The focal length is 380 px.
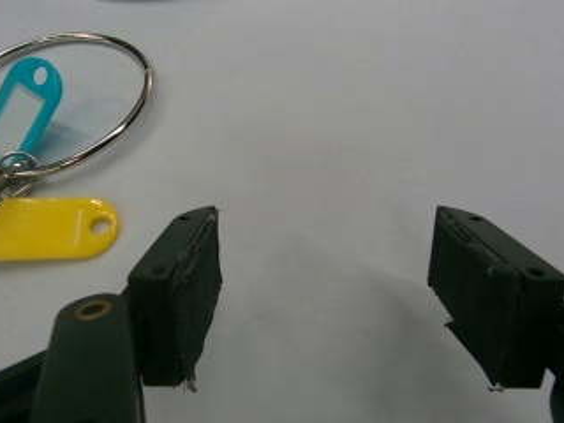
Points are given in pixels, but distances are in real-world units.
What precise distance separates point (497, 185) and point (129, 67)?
166mm

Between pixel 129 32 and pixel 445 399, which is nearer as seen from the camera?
pixel 445 399

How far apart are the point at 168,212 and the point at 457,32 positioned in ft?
0.540

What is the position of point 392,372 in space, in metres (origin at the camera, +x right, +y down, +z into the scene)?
(0.032, 0.046, 0.109)

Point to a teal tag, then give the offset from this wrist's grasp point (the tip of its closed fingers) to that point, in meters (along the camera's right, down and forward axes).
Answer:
(14,106), offset (-0.111, -0.046, 0.032)

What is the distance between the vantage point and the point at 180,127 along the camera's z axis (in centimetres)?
15.9

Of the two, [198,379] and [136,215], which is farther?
[136,215]

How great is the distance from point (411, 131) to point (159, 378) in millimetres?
131

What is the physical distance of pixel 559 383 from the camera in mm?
64

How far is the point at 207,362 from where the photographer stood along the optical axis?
0.367 feet

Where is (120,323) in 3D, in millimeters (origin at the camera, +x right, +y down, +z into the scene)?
(-26, 18, 62)

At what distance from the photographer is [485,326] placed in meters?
0.073

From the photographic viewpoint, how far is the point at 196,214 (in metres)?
0.093

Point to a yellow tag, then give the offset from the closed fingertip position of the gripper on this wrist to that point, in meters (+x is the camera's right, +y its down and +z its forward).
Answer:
(37, 230), offset (-0.092, 0.000, 0.016)

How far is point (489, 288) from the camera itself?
0.237 feet

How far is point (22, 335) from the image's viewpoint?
117mm

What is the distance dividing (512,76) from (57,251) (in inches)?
7.81

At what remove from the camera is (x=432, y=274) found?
0.098m

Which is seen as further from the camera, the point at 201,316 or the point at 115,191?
the point at 115,191
